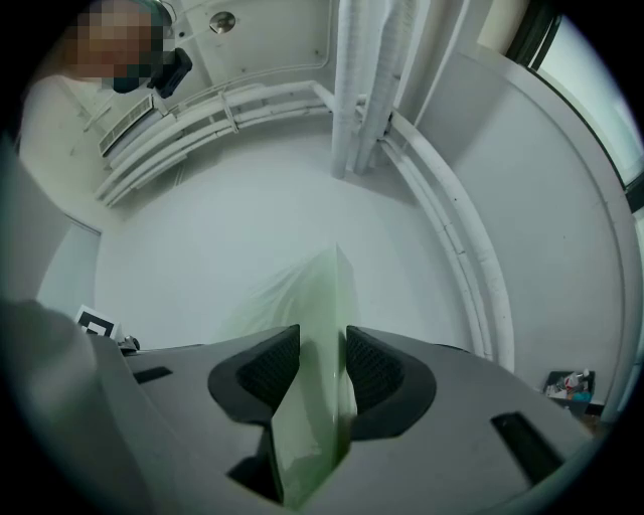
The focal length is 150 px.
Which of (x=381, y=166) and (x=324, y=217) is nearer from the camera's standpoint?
(x=324, y=217)

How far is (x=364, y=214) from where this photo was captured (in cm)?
105.3

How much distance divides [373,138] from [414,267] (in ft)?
2.97

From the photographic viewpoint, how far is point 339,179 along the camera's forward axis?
1.15 metres

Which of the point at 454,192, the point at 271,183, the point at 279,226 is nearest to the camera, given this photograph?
the point at 454,192

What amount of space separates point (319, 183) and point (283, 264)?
2.248 feet

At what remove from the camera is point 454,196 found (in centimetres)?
53.3

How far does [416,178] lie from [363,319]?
878mm

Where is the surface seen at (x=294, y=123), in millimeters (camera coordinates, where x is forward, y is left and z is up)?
(1405, 318, 1509)

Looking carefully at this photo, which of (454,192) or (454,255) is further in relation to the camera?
(454,255)

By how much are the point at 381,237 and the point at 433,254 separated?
16.47 inches

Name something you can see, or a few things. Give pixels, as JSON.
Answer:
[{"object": "panel", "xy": [316, 371]}]

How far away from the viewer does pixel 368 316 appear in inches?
33.70

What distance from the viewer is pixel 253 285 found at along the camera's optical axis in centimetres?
89.7

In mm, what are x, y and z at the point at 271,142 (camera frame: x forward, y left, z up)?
(1298, 518, 1147)

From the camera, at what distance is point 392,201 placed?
43.04 inches

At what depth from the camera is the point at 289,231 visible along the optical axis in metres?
1.00

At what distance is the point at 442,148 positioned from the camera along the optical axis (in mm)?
658
